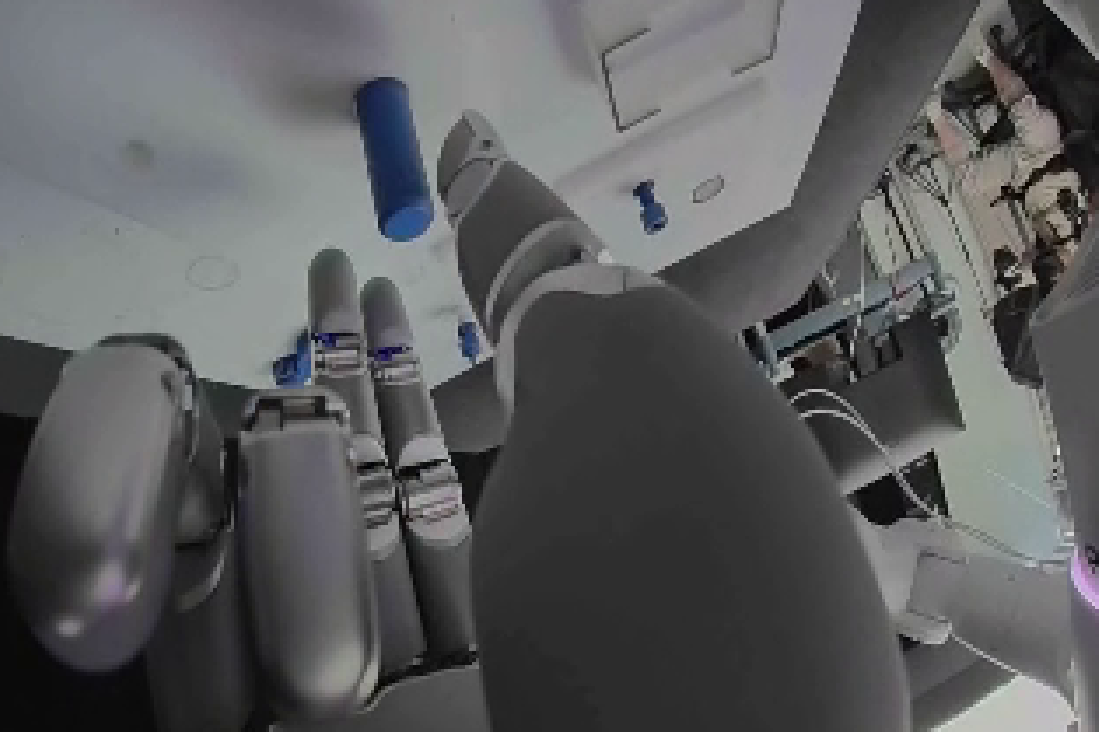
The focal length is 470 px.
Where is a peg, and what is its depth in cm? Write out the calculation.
Position in the image: (397, 155)
Opposite edges: (378, 78), (410, 239)
Size in pixels = sqrt((410 - 378)**2 + (239 - 78)**2) = 164 px
Physical size ~ 4.5 cm
Distance from the camera = focal length * physical size / size in pixels = 470 * 4.5 / 164 = 12.9 cm
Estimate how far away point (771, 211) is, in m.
0.33
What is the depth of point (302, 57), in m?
0.12
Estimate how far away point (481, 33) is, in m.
0.13
